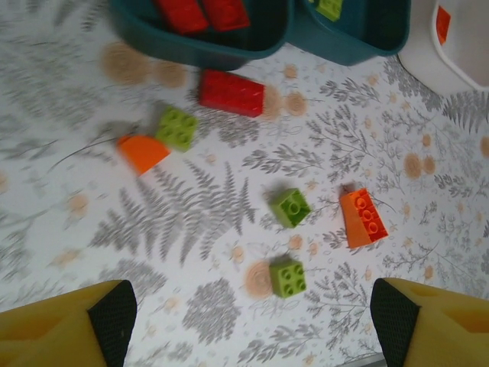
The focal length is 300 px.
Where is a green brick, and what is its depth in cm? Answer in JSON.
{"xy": [177, 127], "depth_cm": 26.8}
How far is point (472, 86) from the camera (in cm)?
41.6
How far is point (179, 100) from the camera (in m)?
0.289
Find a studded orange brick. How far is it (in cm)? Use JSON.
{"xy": [364, 218], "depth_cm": 35.6}
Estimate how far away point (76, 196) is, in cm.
24.6
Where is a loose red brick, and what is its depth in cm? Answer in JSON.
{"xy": [231, 92], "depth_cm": 29.3}
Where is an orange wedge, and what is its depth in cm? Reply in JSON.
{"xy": [143, 152], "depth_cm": 24.2}
